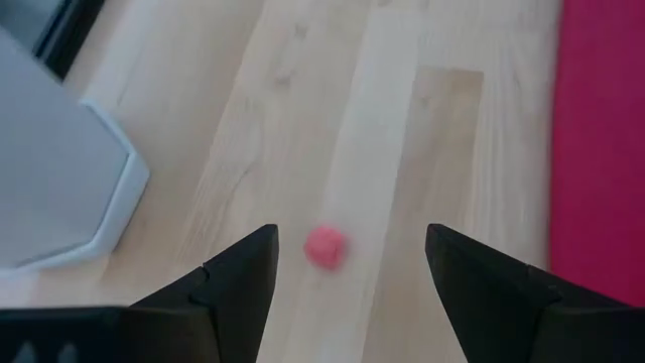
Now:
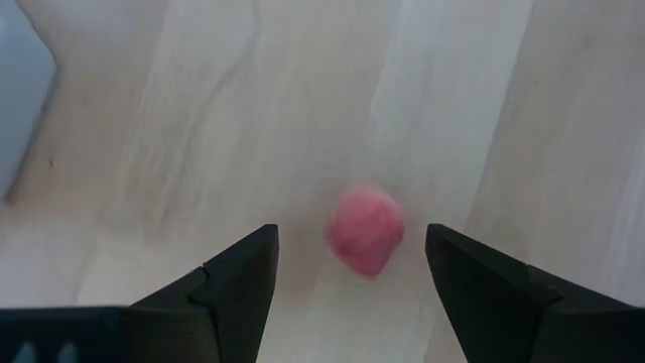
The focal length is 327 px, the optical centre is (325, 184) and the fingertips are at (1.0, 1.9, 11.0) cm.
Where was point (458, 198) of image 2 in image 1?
[374, 233]
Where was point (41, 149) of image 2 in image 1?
[138, 220]
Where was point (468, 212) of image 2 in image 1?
[382, 241]
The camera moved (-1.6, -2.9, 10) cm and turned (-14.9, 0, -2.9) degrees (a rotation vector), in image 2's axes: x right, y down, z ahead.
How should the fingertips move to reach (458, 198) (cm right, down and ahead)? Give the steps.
Same point in image 1: (374, 233)
Lens distortion: small
Without the rotation = (374, 233) rotated by (14.9, 0, 2.9) degrees = (373, 150)
Parallax in x = 373 - 458 = -85 px
Pixels from centre = 373 - 325 = 48 px
Depth = (focal length * move right - pixels from centre * move ahead) / parallax = (327 * (-1.6) - 48 * 10) / (-85) = (-523.2 - 480) / (-85) = -1003.2 / (-85) = 11.8 cm
Right of the camera = (x - centre x) * depth / focal length = (458 - 325) * 11.8 / 327 = 4.8 cm
Down from the camera = (y - centre y) * depth / focal length = (198 - 184) * 11.8 / 327 = 0.5 cm
Offset = (right, down, depth) - fingertips = (4.8, 0.5, 11.8) - (1.0, 1.9, 11.0) = (3.8, -1.4, 0.8) cm
Is that point where the fingertips would close? maybe
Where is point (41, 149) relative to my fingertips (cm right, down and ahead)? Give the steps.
Same point in image 1: (138, 220)
Lens distortion: small
Without the rotation = (138, 220) rotated by (14.9, 0, 2.9) degrees = (137, 125)
Parallax in x = 137 - 41 = 96 px
Pixels from centre = 137 - 325 = -188 px
Depth = (focal length * move right - pixels from centre * move ahead) / parallax = (327 * (-1.6) - (-188) * 10) / 96 = (-523.2 - (-1880)) / 96 = 1356.8 / 96 = 14.1 cm
Right of the camera: about -12.4 cm
Down from the camera: about -1.5 cm
Offset = (right, down, depth) - fingertips = (-12.4, -1.5, 14.1) - (1.0, 1.9, 11.0) = (-13.4, -3.4, 3.1) cm
Is that point where the fingertips would close? no
